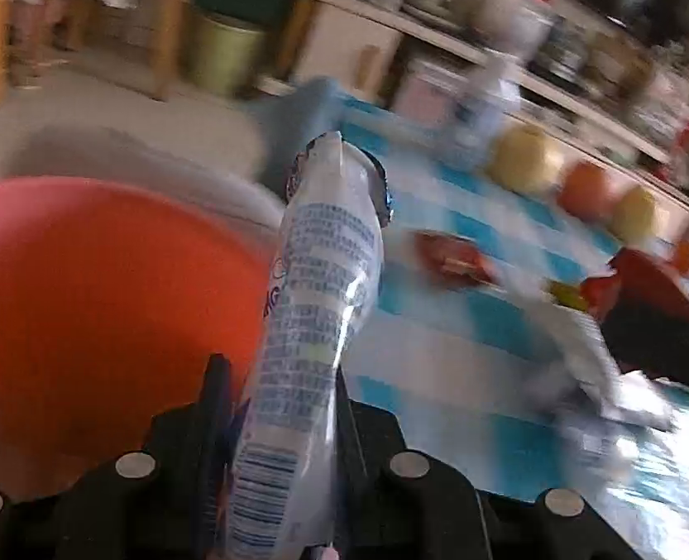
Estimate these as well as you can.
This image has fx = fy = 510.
Estimate how far from the lens point 150,236 is. A rough figure will do.
Answer:
Approx. 0.2 m.
Give the depth of point 360,7 relative to the camera. A rough figure will do.
Answer:
Approx. 1.3 m.
Find which of point 318,14 and point 279,194 lies farther from the camera.
Answer:
Point 318,14.
Which one's further back, point 244,155 or point 527,157?
Answer:
Point 244,155.
From the camera, how far is point 251,14? A rough figure will do.
Answer:
Approx. 1.4 m.
Estimate the real-world distance between point 244,155 and point 251,14. A rough figure will do.
Answer:
Approx. 0.5 m.
